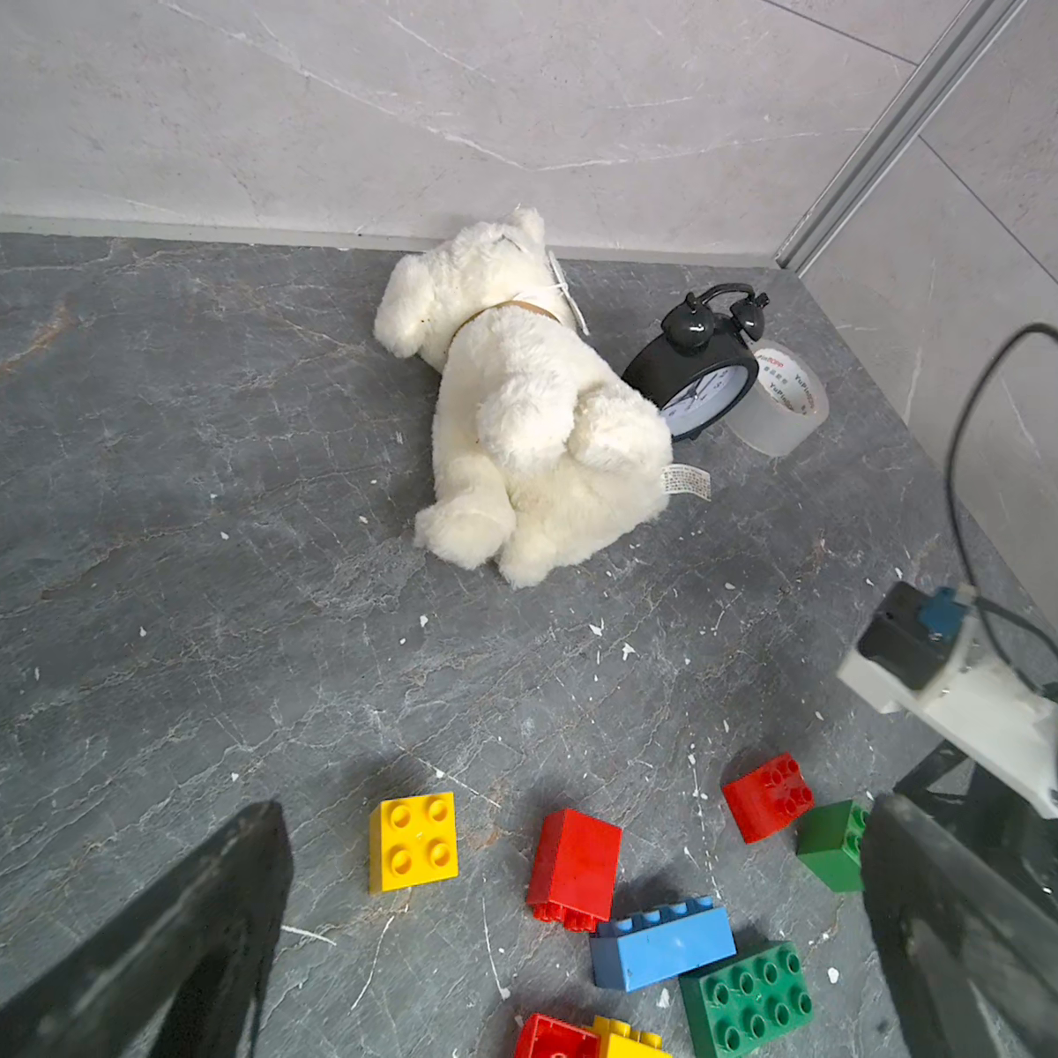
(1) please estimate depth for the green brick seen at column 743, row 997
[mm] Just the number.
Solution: 294
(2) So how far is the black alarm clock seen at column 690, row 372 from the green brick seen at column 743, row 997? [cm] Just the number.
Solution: 34
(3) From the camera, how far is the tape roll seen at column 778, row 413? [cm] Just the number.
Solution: 53
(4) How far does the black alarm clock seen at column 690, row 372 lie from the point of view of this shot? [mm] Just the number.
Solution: 426
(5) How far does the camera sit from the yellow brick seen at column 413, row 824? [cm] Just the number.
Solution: 26
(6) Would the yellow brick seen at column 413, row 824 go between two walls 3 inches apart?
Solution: yes
